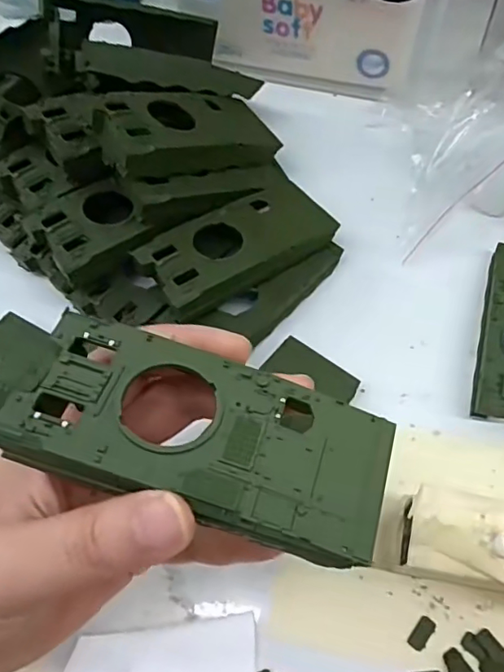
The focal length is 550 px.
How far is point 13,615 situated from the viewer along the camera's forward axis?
145mm

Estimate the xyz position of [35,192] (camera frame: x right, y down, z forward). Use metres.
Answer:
(-0.115, -0.075, 0.306)

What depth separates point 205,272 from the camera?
28.0 cm

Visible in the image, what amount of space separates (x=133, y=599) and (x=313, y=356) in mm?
147

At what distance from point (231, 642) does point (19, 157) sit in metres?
0.280

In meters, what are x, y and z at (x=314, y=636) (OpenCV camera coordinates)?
(0.028, 0.134, 0.234)

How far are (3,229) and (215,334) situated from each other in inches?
8.29

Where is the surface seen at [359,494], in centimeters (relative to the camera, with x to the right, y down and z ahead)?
(3.0, 4.4, 14.8)

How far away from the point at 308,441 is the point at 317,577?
122 mm

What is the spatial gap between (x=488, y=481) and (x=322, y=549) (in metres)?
0.157

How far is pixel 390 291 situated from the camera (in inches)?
12.20

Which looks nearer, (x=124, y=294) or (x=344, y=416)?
(x=344, y=416)

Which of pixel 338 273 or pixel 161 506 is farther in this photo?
pixel 338 273

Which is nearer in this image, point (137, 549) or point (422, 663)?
point (137, 549)

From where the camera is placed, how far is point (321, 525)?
141 millimetres

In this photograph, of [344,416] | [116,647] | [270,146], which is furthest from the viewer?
[270,146]

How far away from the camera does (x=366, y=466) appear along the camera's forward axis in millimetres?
152

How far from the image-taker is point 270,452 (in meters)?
0.149

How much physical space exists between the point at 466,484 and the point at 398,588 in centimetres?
6.1

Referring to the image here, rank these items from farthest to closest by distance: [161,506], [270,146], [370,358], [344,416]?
1. [270,146]
2. [370,358]
3. [344,416]
4. [161,506]

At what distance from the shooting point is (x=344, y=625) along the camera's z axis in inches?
9.26

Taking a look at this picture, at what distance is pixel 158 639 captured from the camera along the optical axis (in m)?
0.225

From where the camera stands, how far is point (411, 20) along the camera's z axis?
0.338 meters
